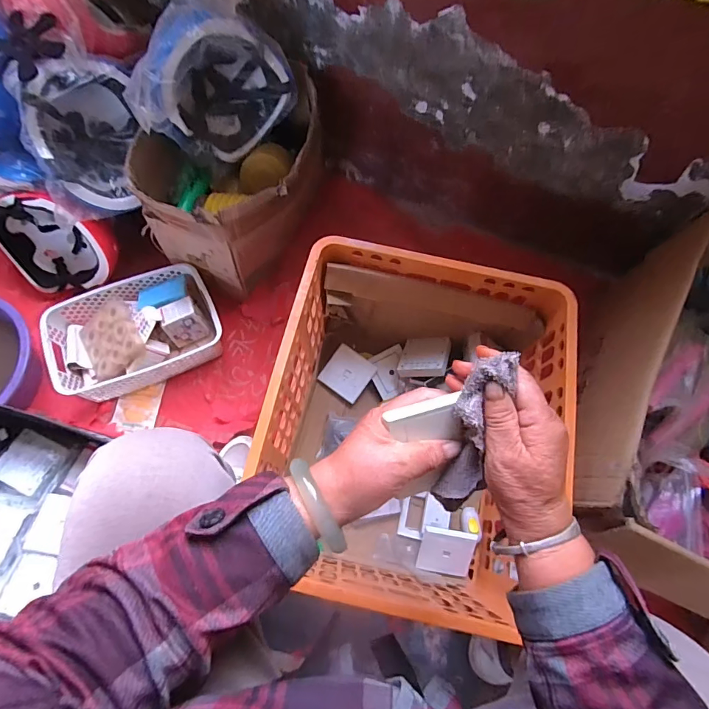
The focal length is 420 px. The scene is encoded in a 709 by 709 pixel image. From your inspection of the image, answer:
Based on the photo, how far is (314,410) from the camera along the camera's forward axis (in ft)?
2.68

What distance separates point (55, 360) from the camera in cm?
76.7

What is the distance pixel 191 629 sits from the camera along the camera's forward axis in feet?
0.85

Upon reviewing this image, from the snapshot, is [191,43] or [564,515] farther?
[191,43]

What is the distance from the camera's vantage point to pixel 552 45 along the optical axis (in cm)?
62.9

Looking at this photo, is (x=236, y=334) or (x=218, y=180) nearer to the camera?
(x=218, y=180)

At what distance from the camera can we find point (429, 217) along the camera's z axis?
1.00m

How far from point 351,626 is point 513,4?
0.98 metres

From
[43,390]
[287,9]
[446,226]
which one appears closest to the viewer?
[287,9]

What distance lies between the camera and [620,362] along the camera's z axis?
2.146ft

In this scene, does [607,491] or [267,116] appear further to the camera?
[267,116]

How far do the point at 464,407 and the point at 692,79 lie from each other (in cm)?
65.9

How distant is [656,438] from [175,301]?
851 millimetres

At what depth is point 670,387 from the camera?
637 millimetres

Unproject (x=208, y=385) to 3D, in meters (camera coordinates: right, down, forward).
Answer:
(-0.292, 0.063, 0.848)

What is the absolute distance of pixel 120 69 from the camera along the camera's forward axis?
2.329 ft

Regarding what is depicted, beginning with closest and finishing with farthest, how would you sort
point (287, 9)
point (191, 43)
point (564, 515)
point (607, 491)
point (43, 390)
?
1. point (564, 515)
2. point (607, 491)
3. point (191, 43)
4. point (287, 9)
5. point (43, 390)

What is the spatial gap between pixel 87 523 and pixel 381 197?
0.89m

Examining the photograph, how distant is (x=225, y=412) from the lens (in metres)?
0.82

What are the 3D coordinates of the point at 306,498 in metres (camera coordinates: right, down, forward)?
(-0.034, 0.102, 0.298)

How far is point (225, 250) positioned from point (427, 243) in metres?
0.50

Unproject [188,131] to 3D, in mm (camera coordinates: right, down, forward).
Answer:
(-281, -377, 714)

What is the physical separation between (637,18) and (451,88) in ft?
0.89
